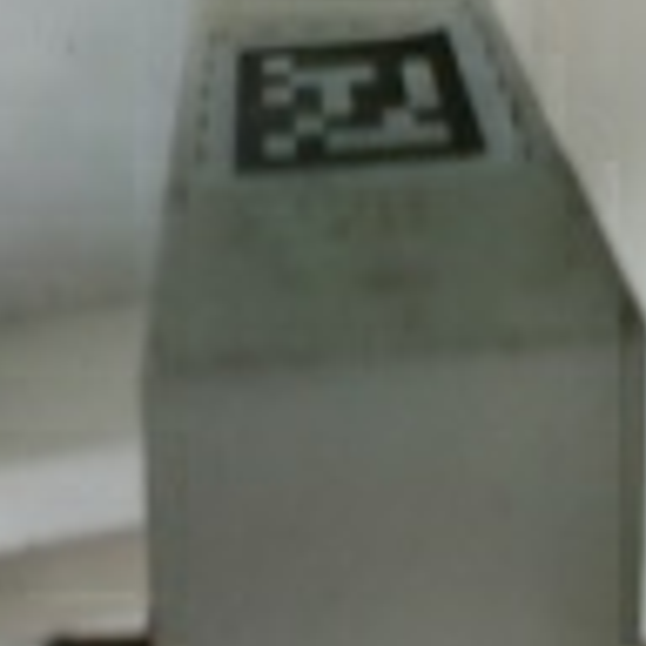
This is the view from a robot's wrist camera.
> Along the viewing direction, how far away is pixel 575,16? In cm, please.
12.5 cm
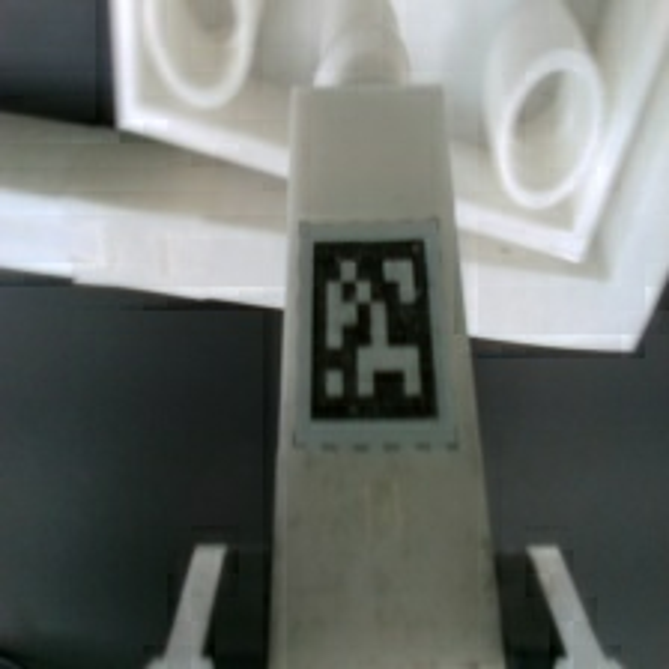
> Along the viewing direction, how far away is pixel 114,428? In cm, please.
26.1 cm
